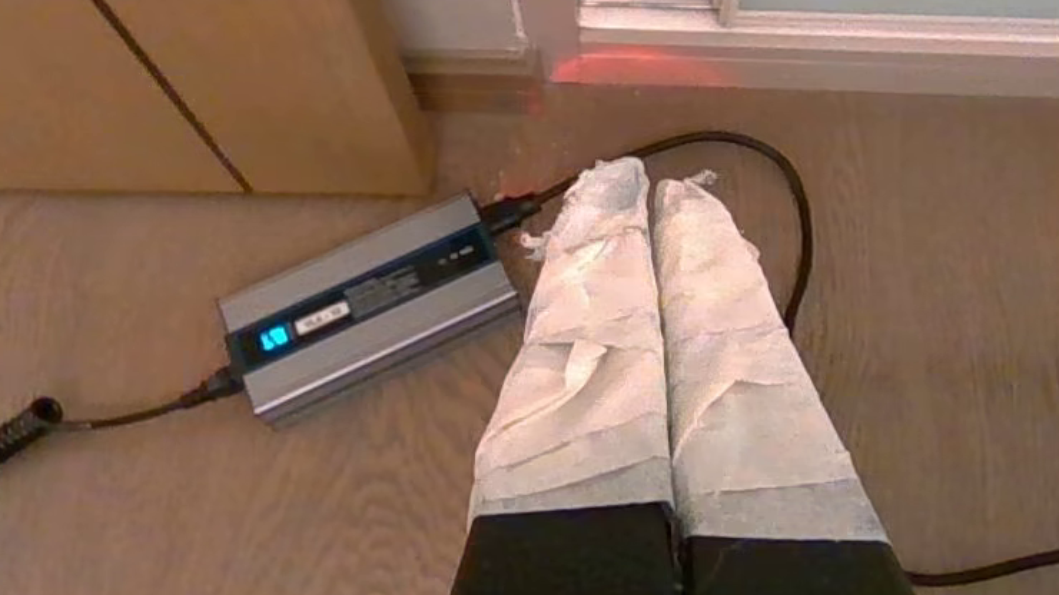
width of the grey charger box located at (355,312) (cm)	11
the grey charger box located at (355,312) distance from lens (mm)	748
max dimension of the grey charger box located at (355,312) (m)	0.23
